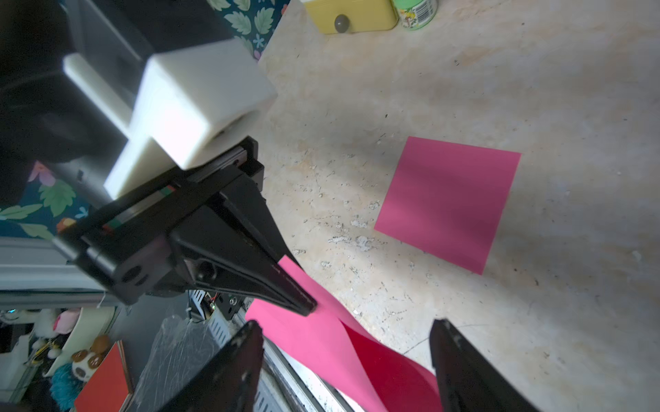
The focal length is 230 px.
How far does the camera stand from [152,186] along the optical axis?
0.113 metres

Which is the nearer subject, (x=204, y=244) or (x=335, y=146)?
(x=204, y=244)

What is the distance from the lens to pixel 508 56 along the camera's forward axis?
316mm

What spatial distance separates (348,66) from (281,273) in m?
0.458

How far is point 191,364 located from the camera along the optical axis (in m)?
0.448

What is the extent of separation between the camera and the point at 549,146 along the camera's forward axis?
264 millimetres

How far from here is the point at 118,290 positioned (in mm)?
100

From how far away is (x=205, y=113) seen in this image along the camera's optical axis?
0.203 ft

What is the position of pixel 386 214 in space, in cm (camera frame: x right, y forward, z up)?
(6.7, 33.9, -1.8)

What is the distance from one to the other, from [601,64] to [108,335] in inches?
44.39

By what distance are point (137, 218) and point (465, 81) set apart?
15.63 inches

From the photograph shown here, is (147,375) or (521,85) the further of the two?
(147,375)

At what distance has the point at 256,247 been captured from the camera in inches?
4.92

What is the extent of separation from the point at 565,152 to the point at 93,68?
378 mm

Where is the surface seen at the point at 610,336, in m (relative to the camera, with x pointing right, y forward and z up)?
(0.237, 0.202, -0.112)

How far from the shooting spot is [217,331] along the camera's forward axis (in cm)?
43.7

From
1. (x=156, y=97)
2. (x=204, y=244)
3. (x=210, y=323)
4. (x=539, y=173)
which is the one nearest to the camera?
(x=156, y=97)

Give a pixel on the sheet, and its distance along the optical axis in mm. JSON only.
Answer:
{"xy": [321, 343], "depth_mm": 125}
